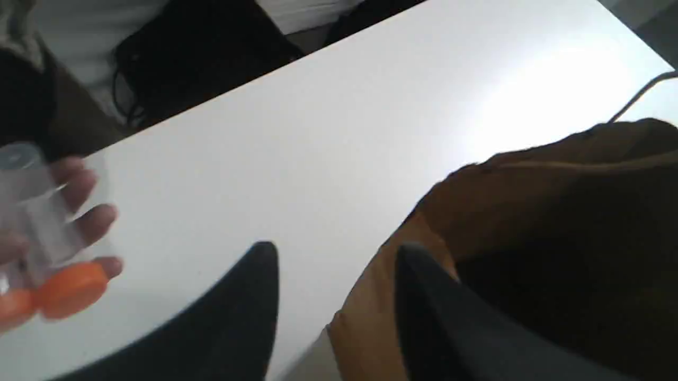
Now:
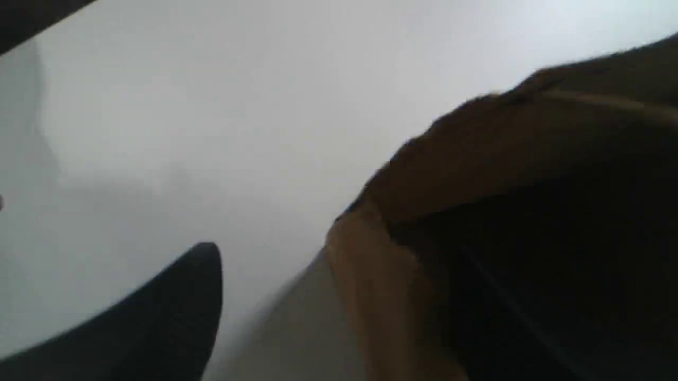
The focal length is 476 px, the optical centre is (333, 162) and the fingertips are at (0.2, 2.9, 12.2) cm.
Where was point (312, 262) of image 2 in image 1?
[317, 338]
